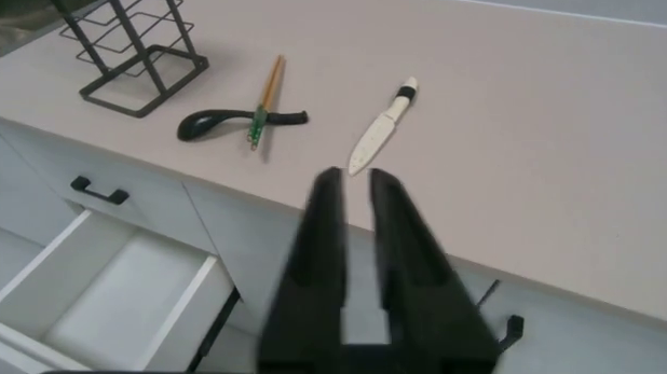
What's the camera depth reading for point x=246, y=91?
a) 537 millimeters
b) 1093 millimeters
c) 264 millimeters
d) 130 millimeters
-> a)
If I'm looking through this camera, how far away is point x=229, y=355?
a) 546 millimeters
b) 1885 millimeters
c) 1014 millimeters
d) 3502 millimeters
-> c)
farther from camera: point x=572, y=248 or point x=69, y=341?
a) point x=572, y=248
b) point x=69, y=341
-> b)
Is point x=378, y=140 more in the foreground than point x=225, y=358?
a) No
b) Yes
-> b)
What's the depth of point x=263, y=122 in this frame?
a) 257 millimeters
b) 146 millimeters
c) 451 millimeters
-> c)
